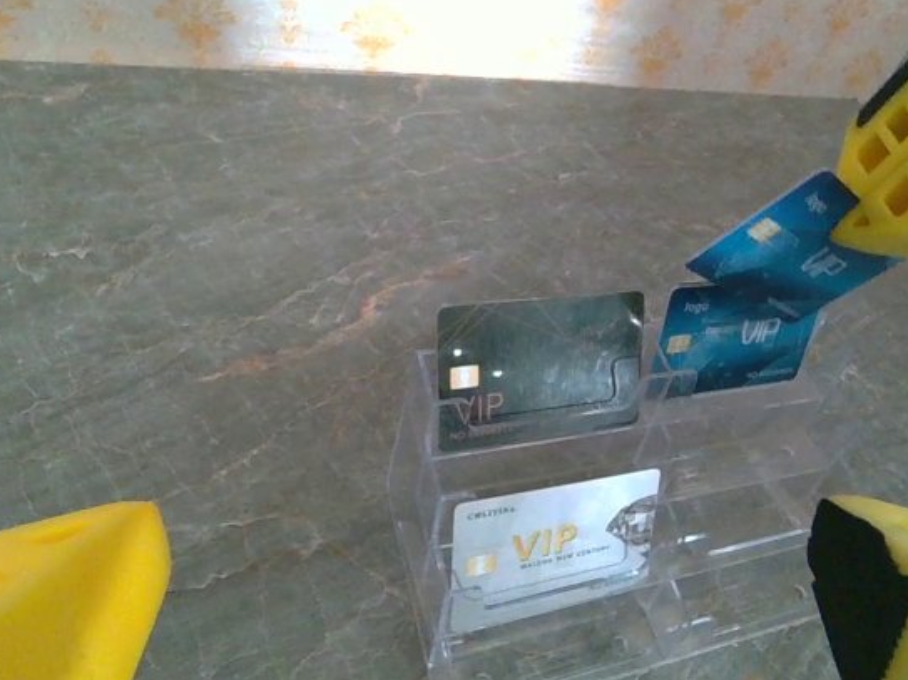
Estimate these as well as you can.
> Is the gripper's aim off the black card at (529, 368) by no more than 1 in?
No.
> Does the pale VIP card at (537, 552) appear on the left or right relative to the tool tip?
right
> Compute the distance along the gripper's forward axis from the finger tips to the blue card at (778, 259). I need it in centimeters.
14.7
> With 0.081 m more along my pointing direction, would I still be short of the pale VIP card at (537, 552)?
Yes.
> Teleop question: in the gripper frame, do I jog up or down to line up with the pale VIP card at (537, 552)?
down
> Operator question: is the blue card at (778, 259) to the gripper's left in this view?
No.
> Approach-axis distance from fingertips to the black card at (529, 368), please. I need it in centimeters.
14.2
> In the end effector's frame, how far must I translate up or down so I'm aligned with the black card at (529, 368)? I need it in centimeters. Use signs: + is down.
6.2
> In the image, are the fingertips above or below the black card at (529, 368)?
Below.
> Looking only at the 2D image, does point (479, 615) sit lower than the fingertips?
Yes.
